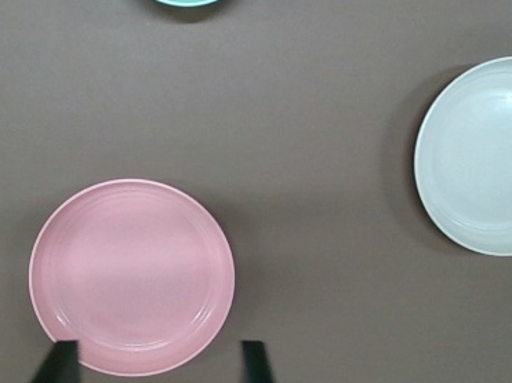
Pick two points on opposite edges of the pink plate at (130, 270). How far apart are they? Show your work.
Physical size ≈ 19.5 cm
Edge pixels: (61, 207), (202, 347)
Size in the image = sqrt((202 - 61)^2 + (347 - 207)^2) = 199 px
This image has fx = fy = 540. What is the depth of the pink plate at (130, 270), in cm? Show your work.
Distance from the camera = focal length * physical size / size in the image = 540 * 19.5 / 199 = 52.9 cm
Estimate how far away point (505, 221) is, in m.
0.543
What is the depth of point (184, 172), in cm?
53.0
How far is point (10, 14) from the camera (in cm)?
50.4
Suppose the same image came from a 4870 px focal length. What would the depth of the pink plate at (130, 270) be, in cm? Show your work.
Distance from the camera = focal length * physical size / size in the image = 4870 * 19.5 / 199 = 477.2 cm
